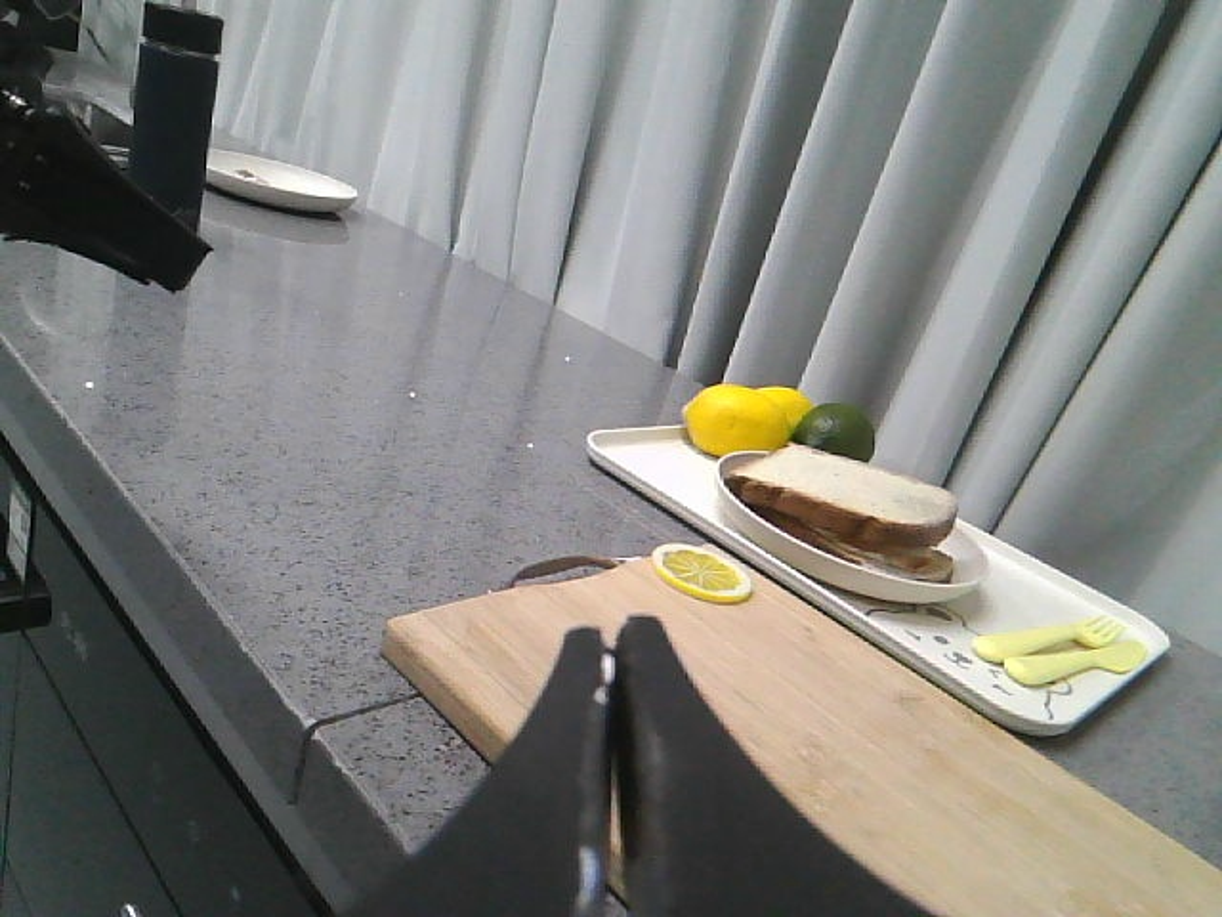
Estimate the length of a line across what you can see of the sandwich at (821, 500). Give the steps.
Actual size ≈ 13.9 cm
Endpoints: (732, 473), (941, 538)
Size in the image = √((941 - 732)² + (538 - 473)²) = 219 px
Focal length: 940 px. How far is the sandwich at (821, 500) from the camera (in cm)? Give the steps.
Distance from the camera = focal length × actual size / size in the image = 940 × 13.9 / 219 = 59.7 cm
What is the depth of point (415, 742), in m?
0.36
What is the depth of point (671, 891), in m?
0.06
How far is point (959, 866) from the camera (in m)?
0.35
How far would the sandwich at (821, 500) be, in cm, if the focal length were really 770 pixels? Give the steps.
Distance from the camera = focal length × actual size / size in the image = 770 × 13.9 / 219 = 48.9 cm
